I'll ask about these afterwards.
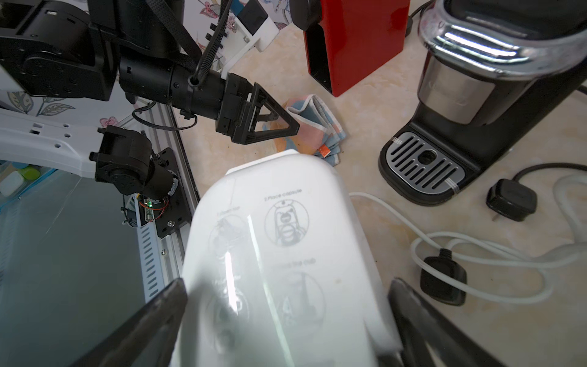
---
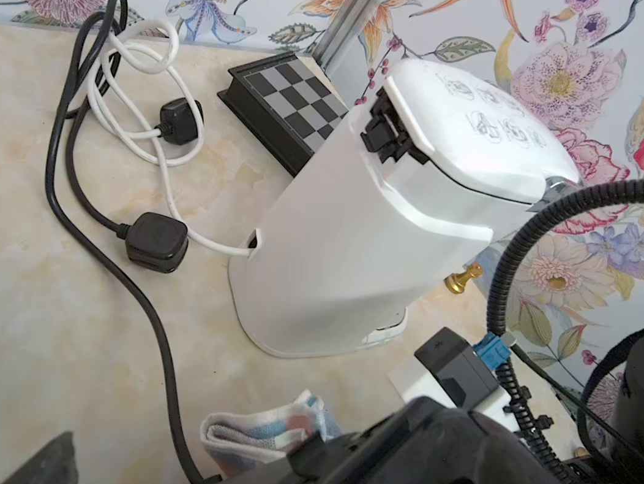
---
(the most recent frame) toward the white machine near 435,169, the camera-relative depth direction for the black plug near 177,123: closer
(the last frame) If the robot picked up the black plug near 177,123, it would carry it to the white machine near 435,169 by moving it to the right in the frame.
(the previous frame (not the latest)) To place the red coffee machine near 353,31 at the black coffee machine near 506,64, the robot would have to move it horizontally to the right in the image.
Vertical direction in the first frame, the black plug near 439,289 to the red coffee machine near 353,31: up.
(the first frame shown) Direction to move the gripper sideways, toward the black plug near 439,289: right.
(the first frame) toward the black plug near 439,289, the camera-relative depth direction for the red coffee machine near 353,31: closer
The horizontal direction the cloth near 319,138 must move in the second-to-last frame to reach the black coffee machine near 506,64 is right.
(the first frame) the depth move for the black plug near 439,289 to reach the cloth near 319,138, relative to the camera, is farther
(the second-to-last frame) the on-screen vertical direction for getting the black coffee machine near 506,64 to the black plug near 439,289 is down
